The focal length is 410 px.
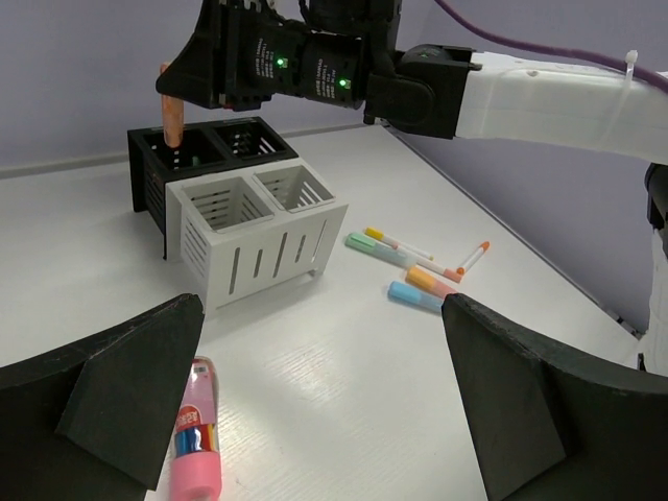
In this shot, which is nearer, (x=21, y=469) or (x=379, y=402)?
(x=21, y=469)

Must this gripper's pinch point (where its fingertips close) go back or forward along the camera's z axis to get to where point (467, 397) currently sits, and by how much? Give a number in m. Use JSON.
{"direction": "back", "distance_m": 0.023}

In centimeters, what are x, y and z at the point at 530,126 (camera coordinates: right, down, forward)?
(14.9, -9.9, 31.1)

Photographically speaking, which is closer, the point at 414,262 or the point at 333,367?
the point at 333,367

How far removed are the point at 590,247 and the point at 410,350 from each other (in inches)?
18.28

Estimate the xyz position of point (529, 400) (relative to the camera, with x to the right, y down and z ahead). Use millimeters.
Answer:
(41, 30, 85)

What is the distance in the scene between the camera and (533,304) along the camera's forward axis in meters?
0.68

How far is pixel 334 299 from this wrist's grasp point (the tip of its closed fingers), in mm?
424

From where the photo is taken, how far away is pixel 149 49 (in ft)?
1.97

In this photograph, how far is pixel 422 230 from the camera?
0.74 meters

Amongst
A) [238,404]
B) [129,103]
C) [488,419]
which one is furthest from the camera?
[129,103]

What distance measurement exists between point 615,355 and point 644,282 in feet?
0.54

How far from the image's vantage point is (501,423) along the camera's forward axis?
100mm

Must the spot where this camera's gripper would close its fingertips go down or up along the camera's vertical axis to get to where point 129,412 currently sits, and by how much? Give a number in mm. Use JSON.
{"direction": "down", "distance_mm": 23}

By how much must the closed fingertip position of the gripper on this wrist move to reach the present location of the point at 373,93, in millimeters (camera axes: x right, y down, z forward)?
(34, -144, 170)

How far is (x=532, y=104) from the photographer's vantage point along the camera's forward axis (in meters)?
0.30

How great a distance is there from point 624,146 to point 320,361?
1.211ft

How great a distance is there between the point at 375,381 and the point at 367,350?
4.3 cm

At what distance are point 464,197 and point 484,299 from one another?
288 mm

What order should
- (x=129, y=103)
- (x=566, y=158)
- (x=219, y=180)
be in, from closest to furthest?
1. (x=219, y=180)
2. (x=129, y=103)
3. (x=566, y=158)

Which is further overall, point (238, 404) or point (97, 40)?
point (97, 40)

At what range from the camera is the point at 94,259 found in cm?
50.5

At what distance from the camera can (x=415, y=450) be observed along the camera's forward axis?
17.71 inches

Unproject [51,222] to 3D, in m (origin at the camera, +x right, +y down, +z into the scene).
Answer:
(-0.370, -0.044, 0.524)

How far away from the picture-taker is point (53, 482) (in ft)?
0.25

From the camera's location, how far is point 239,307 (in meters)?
0.52

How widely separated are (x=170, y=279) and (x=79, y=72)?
325mm
